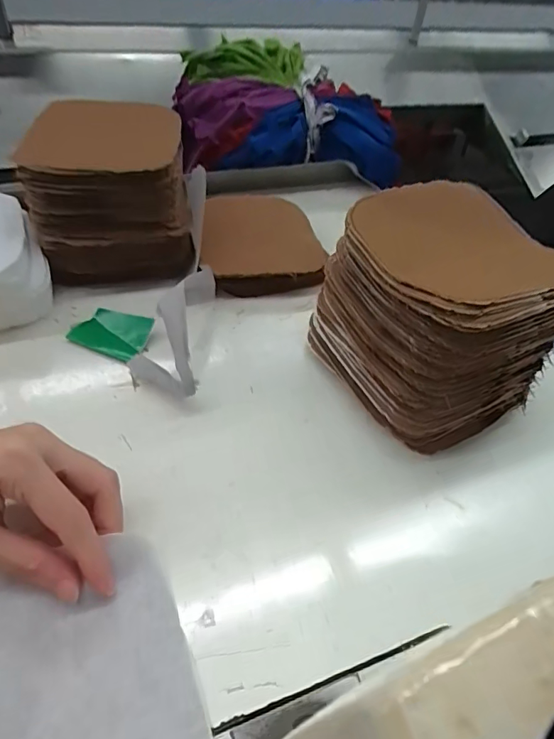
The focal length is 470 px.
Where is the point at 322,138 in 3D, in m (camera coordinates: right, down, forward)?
(0.057, -0.290, 0.590)

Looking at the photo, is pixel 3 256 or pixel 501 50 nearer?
pixel 3 256

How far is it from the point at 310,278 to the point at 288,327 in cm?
5.7

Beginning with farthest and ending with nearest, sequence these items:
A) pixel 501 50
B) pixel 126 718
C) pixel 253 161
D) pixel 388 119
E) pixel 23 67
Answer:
1. pixel 501 50
2. pixel 23 67
3. pixel 388 119
4. pixel 253 161
5. pixel 126 718

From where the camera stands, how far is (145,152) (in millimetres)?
585

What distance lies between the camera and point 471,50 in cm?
102.5

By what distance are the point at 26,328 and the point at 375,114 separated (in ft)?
1.678

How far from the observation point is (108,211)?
0.377 m

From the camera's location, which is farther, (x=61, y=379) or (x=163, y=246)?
(x=163, y=246)

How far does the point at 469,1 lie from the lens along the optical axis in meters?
1.540

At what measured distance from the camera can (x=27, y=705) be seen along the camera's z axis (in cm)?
21.1

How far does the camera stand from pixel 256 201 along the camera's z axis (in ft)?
1.668

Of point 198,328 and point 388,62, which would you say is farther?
point 388,62

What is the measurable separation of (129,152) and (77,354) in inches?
12.30

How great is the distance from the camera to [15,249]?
1.208 ft

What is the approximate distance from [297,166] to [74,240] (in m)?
0.304

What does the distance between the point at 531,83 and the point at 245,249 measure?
89.3 cm

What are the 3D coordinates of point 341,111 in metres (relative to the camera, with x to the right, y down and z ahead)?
(0.080, -0.316, 0.575)

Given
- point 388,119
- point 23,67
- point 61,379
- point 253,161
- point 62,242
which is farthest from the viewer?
point 23,67

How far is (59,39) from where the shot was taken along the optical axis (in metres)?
0.770

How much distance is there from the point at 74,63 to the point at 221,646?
37.49 inches

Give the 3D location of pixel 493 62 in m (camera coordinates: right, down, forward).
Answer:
(0.498, -0.707, 1.083)

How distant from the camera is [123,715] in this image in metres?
0.211
